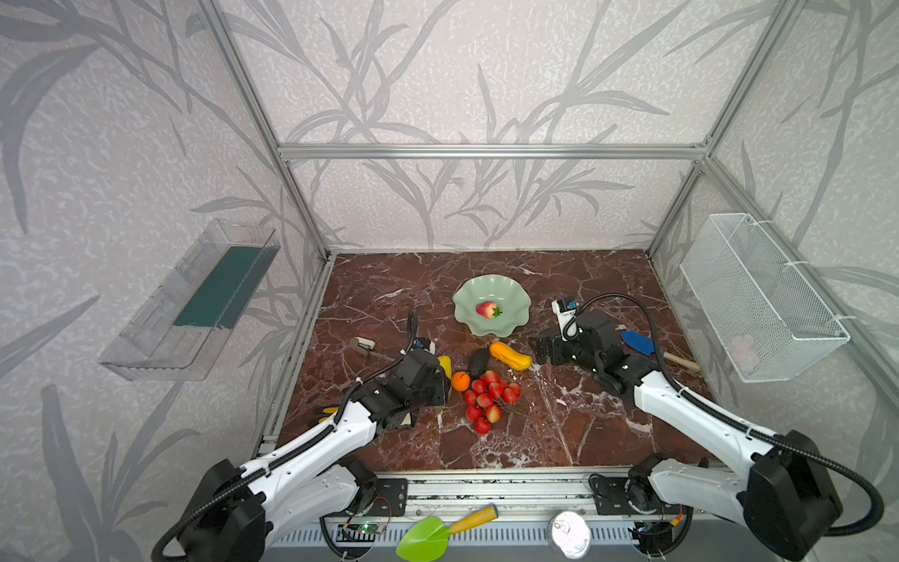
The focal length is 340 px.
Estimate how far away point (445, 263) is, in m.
1.209
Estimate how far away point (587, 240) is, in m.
1.259
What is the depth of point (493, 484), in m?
0.786
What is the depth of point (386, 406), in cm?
57.7
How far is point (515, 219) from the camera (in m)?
1.189
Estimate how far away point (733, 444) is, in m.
0.450
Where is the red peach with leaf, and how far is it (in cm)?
(489, 310), 102.9 cm
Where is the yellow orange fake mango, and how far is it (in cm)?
(520, 362), 92.4 cm
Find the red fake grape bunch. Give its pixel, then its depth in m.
(487, 395), 0.839 m
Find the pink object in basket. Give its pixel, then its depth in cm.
(742, 348), 75.2 cm
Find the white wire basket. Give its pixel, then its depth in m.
(752, 317), 0.813 m
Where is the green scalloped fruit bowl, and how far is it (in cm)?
(509, 296), 108.3 cm
